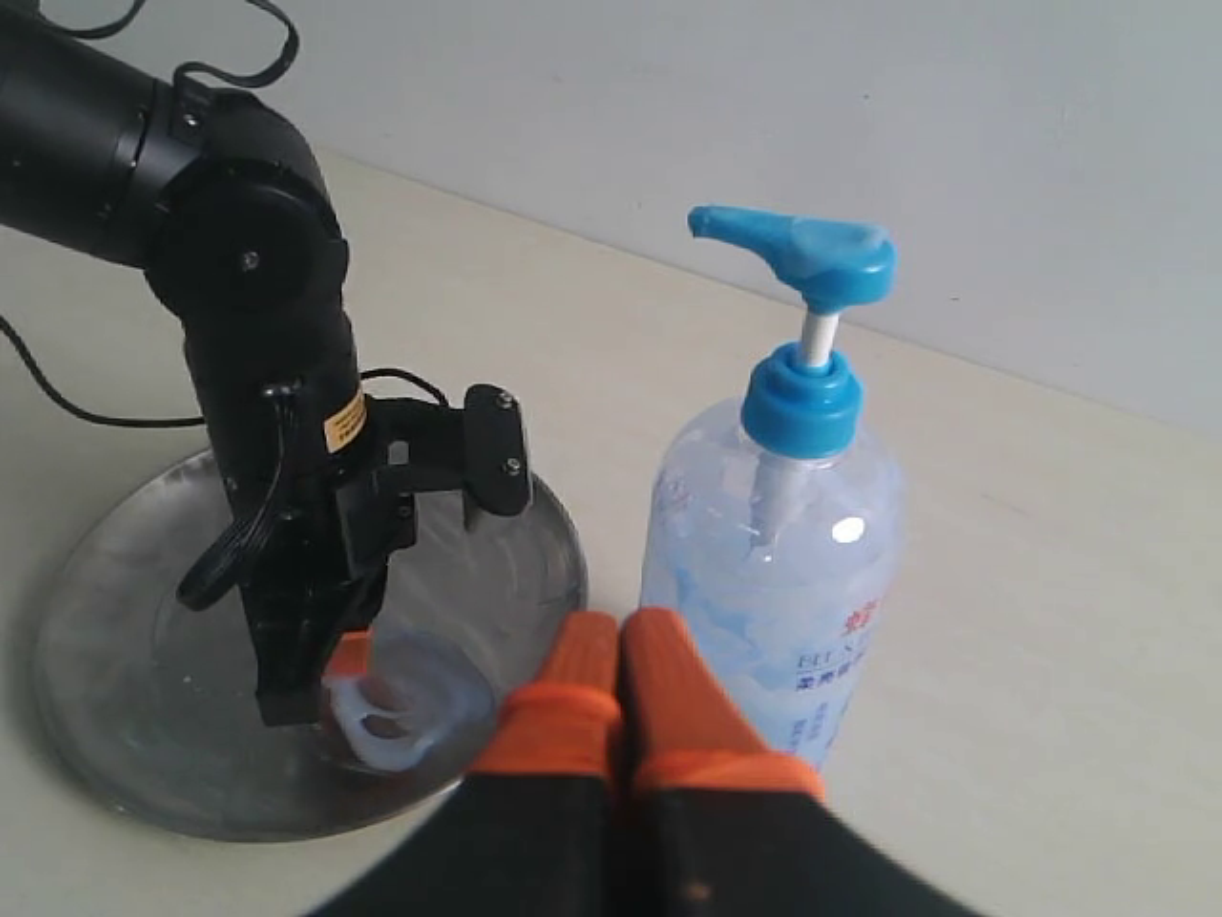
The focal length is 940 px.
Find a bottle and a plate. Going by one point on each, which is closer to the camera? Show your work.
Bottle: at (774, 554), depth ≈ 29.8 cm
Plate: at (134, 669), depth ≈ 44.6 cm
Compare the depths: 29.8 < 44.6
Closer: bottle
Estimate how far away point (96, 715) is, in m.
0.42
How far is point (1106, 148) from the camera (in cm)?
56.0
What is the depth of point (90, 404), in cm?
59.0
